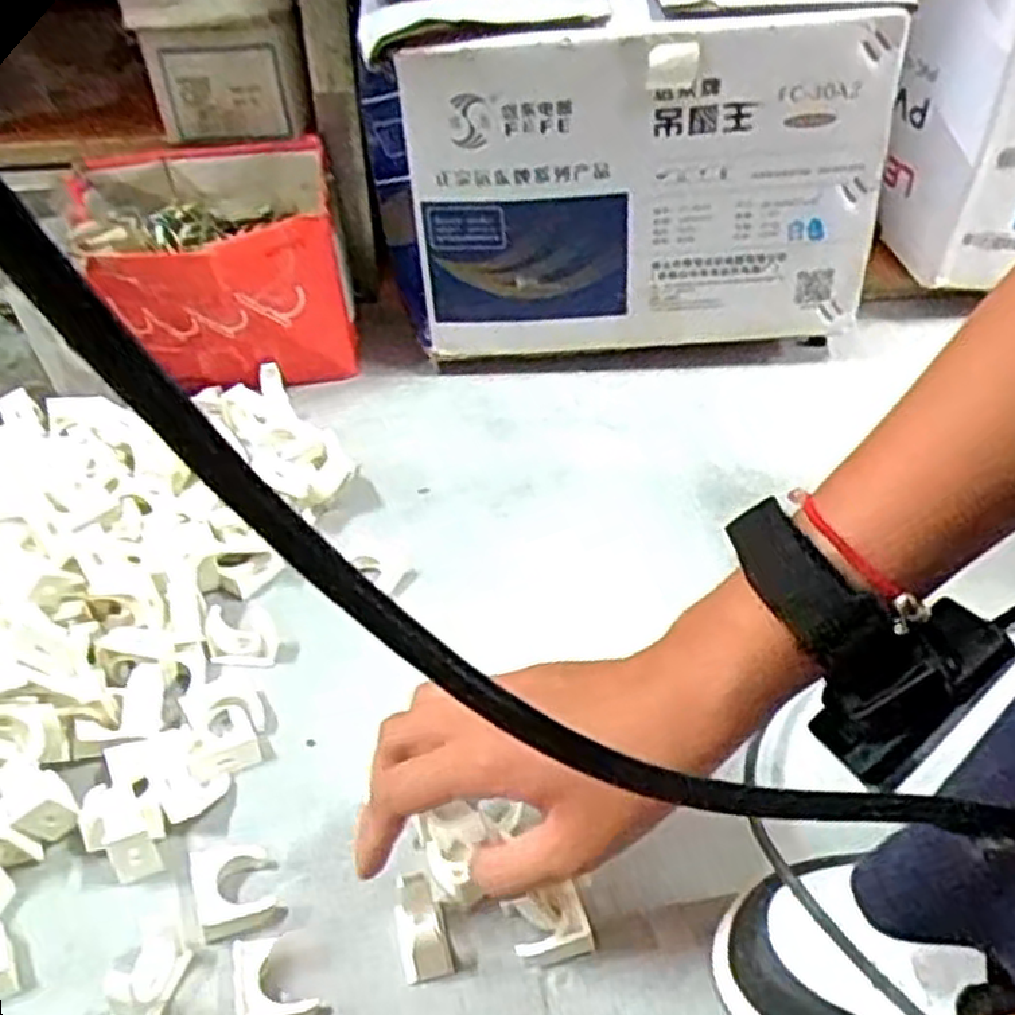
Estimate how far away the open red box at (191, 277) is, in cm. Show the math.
Edge pixels: (70, 246), (342, 246)
Actual size ≈ 18.9 cm
Size in the image = 342 - 70 = 272 px
Focal length ≈ 1030 px
Distance = focal length * actual size / size in the image = 1030 * 18.9 / 272 = 71.6 cm
